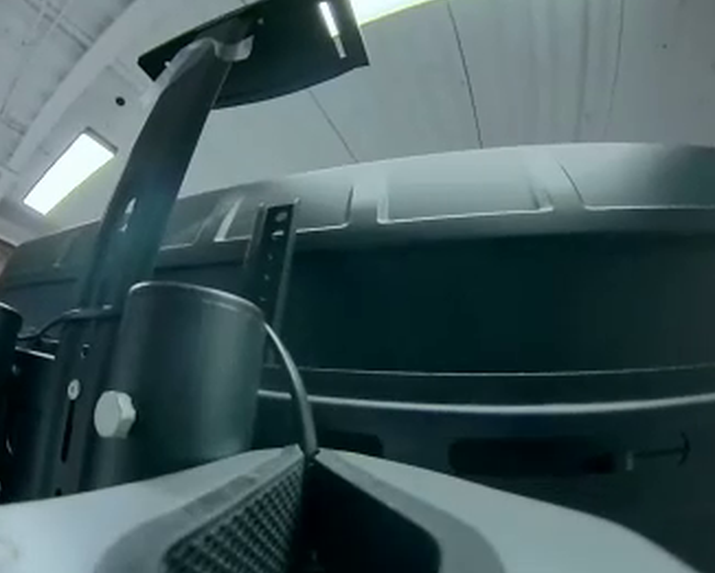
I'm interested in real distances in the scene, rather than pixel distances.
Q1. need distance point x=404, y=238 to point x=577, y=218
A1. 13.2 centimeters.

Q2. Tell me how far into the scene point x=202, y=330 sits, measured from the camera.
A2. 9.1 centimeters.

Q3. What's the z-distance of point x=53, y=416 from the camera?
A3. 13.1 centimeters.

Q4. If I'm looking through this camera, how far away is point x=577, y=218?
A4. 22.4 centimeters.

